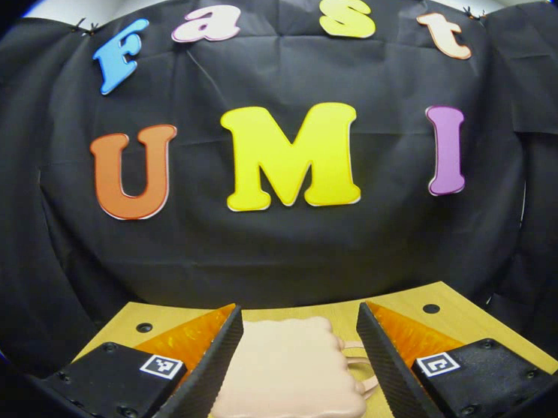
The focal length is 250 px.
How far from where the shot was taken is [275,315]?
595 millimetres

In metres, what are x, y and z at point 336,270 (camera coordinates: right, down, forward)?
(0.151, 0.190, 0.610)

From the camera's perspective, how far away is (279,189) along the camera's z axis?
0.56 meters

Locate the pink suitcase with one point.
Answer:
[291, 375]

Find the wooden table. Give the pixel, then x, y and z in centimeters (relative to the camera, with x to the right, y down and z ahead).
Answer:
[463,322], at (46.8, 34.5, 41.2)

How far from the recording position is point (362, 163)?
1.796ft

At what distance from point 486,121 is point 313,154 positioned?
601mm

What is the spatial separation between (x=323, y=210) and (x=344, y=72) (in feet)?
1.37

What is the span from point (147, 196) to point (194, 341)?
1.892 feet

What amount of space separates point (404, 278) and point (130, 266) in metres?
0.82

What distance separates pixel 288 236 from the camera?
582mm

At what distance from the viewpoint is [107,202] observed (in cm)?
55.9

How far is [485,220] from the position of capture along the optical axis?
22.07 inches

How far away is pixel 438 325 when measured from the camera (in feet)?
1.43

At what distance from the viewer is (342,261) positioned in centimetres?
60.4

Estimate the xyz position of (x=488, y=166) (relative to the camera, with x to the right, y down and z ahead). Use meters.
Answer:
(0.664, -0.155, 0.531)
